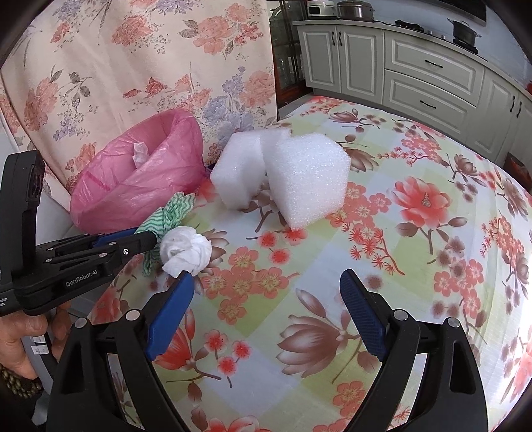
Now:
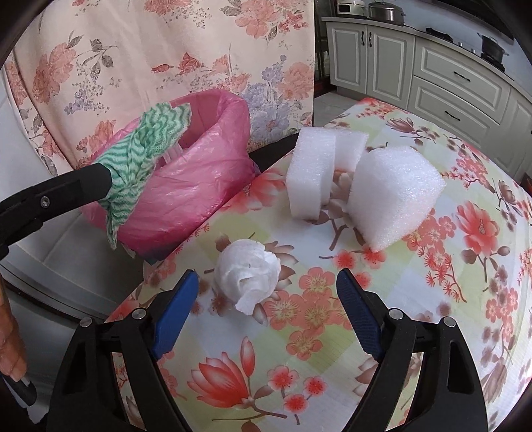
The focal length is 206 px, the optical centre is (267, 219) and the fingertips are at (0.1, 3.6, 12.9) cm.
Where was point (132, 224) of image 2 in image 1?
[109, 225]
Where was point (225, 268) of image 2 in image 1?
[161, 245]
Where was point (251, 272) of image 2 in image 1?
[177, 245]
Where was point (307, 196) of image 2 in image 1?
[230, 189]
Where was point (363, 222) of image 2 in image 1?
[280, 206]
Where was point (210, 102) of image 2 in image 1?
[169, 121]
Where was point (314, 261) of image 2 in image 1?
[242, 241]
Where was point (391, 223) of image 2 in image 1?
[297, 203]
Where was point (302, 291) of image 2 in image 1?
[231, 267]
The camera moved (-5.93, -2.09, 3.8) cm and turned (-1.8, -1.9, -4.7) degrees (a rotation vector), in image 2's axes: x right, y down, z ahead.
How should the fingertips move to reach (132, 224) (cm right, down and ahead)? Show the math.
Match in image 1: (109, 225)
Lens distortion: too large to triangulate
Estimated depth ≈ 17.4 cm
Right of the camera ≈ -13.5 cm
Down from the camera ≈ 0.4 cm
Offset = (right, down, depth) - fingertips = (-13.5, 0.4, 17.4) - (0.1, 3.6, 12.9) = (-13.6, -3.2, 4.5) cm
Would the fingertips close on that exact spot? no
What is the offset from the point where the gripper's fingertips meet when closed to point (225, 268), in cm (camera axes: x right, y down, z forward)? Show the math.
Match in image 1: (161, 245)
Lens distortion: too large to triangulate
Estimated depth ≈ 12.3 cm
Right of the camera = (x - centre x) * depth / focal length = (225 - 267) * 12.3 / 206 = -2.5 cm
Down from the camera = (y - centre y) * depth / focal length = (268 - 219) * 12.3 / 206 = 2.9 cm
Offset = (right, down, depth) - fingertips = (-2.5, 2.9, 12.3) - (0.1, 3.6, 12.9) = (-2.6, -0.7, -0.6) cm
Would the fingertips close on that exact spot? maybe
